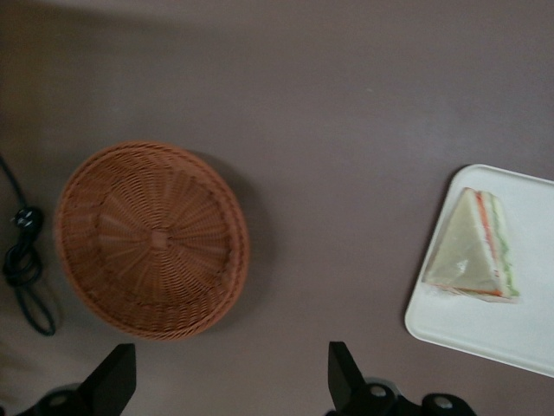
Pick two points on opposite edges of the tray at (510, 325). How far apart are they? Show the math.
True span ≈ 26.7 cm
Edges: (476, 355), (527, 175)
Apparent span = √((527 - 476)² + (355 - 175)²) = 187 px
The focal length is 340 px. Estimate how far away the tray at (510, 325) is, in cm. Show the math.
Depth = focal length × true span / apparent span = 340 × 26.7 / 187 = 48.5 cm
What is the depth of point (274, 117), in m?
0.483
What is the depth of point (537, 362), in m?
0.483
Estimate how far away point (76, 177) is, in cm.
47.1
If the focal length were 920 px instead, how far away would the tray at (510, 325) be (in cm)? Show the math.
Depth = focal length × true span / apparent span = 920 × 26.7 / 187 = 131.4 cm
